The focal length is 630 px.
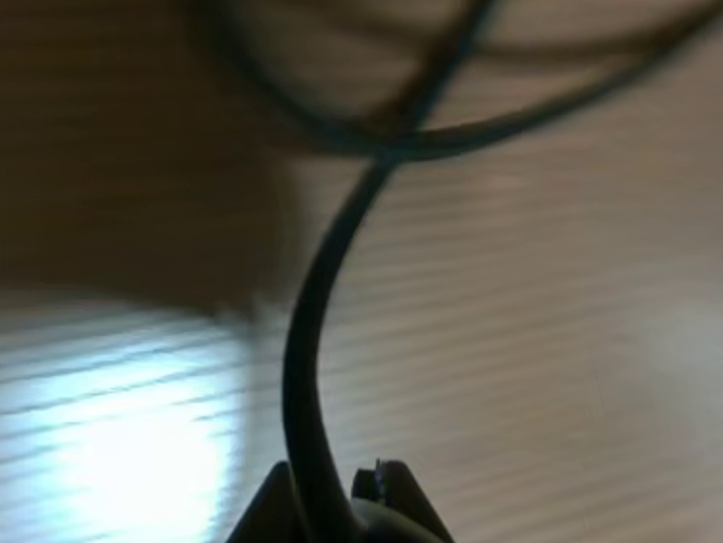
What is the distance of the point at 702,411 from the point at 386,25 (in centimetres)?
14.7

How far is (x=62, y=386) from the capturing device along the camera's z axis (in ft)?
0.348

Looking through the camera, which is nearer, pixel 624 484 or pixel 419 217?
pixel 419 217

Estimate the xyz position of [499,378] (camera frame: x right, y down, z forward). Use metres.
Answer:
(0.032, 0.025, 0.146)

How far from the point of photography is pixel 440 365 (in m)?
0.138

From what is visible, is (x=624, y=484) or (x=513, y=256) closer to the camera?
(x=513, y=256)

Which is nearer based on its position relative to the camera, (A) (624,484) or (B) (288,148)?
(B) (288,148)

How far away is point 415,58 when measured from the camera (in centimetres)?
11.2

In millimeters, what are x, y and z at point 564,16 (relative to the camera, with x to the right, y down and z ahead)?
(39, -49, 122)

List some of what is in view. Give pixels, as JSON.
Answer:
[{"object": "black cable", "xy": [305, 323]}]

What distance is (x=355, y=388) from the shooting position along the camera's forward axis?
131 mm

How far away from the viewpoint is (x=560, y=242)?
140 mm

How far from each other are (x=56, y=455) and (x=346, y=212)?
6.9 centimetres

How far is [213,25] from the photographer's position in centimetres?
9.7

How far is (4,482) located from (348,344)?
0.067m

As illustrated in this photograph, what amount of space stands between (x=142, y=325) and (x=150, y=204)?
0.071ft

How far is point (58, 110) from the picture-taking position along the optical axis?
0.302 feet

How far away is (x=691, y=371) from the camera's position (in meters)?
0.174
